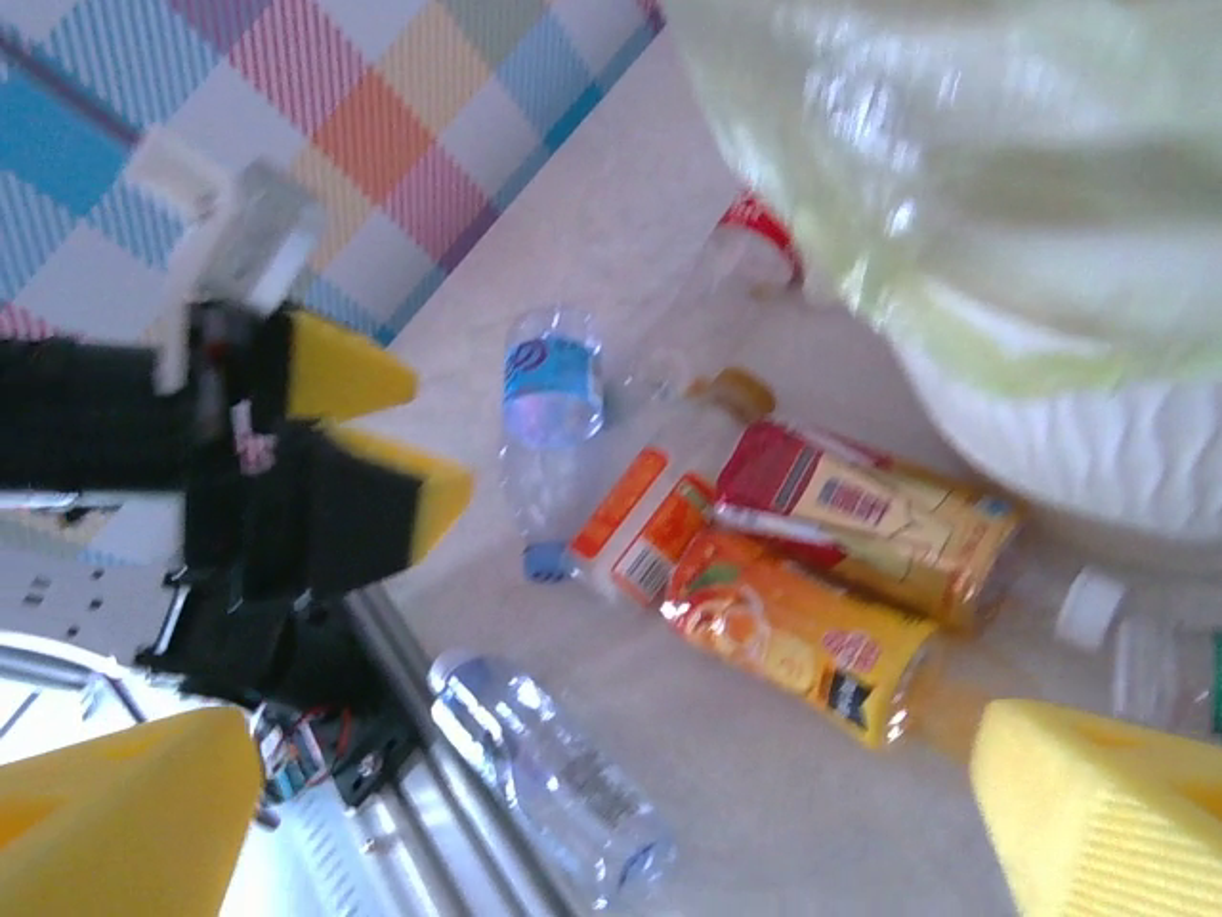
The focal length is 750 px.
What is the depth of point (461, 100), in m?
0.731
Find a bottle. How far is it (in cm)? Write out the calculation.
Location: (579, 807)
Edges: (508, 807), (584, 737)
Size in the image = √((584 − 508)² + (807 − 737)²) = 103 px
Physical size ≈ 5.3 cm
Depth = focal length × physical size / size in the image = 750 × 5.3 / 103 = 38.6 cm
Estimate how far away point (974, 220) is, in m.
0.166
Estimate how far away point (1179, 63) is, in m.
0.114
